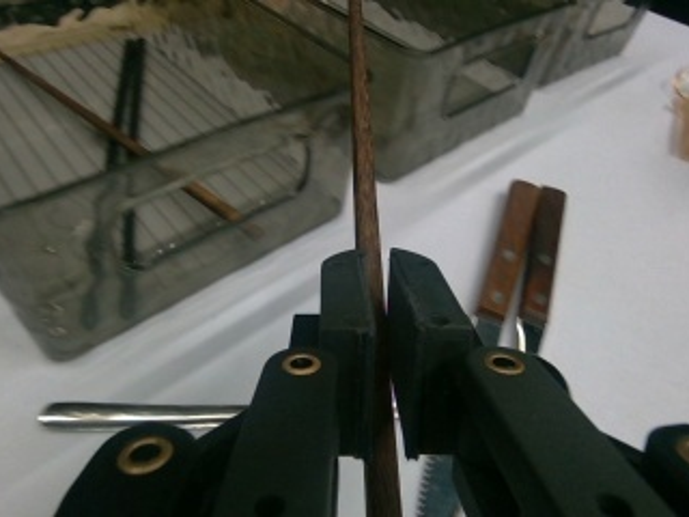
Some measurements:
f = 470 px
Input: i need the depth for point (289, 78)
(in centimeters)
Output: About 23.5 cm.
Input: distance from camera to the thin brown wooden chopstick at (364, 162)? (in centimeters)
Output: Estimated at 12.2 cm.
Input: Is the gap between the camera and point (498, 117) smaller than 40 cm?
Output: yes
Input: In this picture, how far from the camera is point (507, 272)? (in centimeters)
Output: Looks like 22.0 cm.
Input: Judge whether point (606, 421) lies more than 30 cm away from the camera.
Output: no
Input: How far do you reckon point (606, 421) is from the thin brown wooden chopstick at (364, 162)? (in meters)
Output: Approximately 0.150 m.
